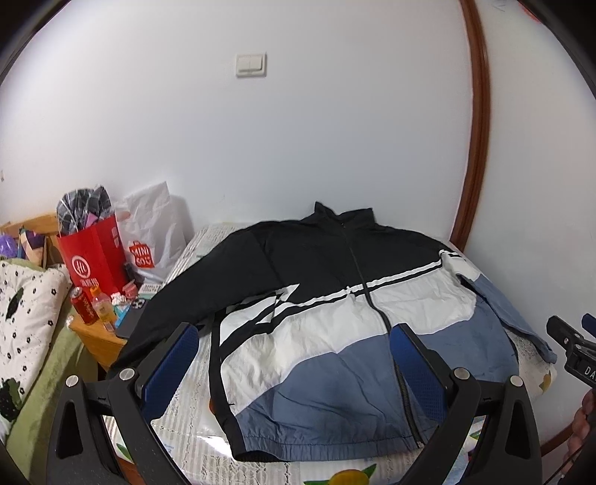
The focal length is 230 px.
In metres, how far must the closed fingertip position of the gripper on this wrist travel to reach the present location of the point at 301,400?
0.18

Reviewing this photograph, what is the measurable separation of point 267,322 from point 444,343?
0.30 m

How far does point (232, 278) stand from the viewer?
43.5 cm

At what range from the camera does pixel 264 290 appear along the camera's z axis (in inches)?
16.55

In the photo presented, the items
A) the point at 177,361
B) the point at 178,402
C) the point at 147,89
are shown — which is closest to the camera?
the point at 177,361

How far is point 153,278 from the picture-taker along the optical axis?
647 mm

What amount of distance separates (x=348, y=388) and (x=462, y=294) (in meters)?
0.38

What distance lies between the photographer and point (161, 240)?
61.5 centimetres

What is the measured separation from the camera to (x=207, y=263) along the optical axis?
47.5cm

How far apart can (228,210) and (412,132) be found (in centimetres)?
64.0

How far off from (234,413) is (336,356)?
15.7cm

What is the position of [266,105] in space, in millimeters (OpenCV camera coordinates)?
(-77, -424, 530)

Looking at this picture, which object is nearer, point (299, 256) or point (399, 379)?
point (399, 379)

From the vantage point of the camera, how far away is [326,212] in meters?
0.68

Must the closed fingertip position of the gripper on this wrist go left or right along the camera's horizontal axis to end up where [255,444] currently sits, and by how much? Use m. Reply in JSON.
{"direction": "left", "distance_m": 0.039}

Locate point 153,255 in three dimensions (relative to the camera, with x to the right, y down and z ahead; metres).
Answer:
(-0.436, -0.009, 0.609)

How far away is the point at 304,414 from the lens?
22.3cm

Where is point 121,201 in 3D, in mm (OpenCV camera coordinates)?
(-498, -164, 501)

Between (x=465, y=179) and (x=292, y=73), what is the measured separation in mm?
686

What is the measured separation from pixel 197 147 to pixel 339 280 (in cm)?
54.9

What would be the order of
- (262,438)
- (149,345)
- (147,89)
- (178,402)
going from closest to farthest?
(262,438) < (178,402) < (149,345) < (147,89)

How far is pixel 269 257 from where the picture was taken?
1.729ft

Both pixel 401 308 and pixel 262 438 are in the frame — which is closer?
pixel 262 438

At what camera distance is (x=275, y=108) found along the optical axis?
0.54 meters

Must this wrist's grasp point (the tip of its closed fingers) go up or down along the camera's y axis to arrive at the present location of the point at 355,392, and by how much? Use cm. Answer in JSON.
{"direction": "down", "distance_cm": 13.3}

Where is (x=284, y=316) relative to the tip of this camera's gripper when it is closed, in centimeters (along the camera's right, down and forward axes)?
(-1.6, 6.0, 23.5)

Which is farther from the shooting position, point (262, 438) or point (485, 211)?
point (485, 211)
